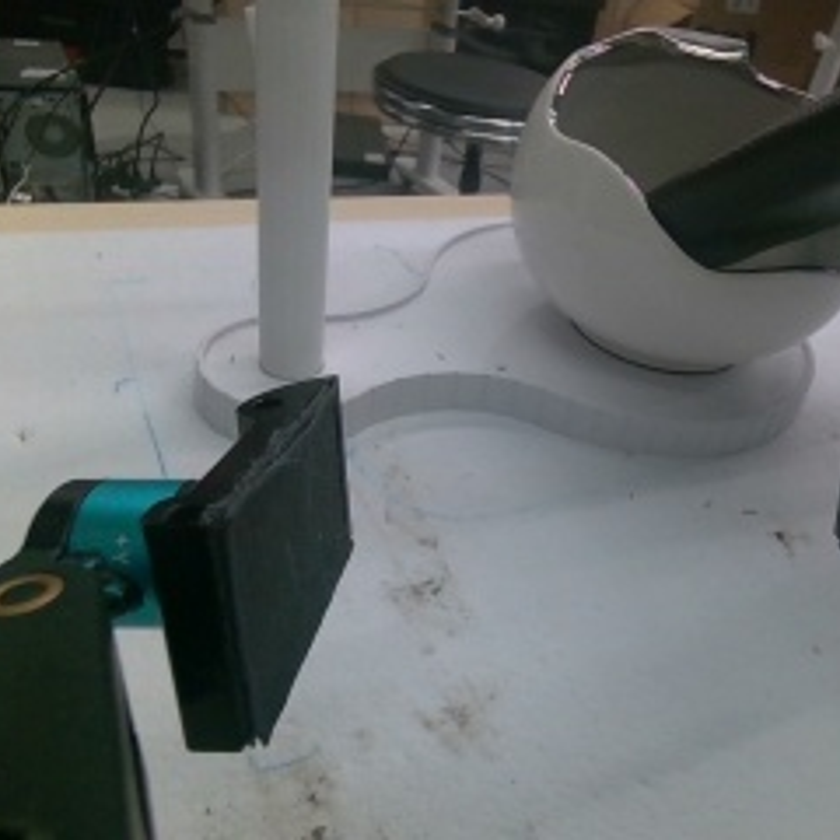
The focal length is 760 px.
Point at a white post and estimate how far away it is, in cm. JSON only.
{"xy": [313, 50], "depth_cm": 19.3}
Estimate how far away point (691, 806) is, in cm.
16.8
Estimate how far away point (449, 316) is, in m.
0.30
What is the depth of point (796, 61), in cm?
251.4
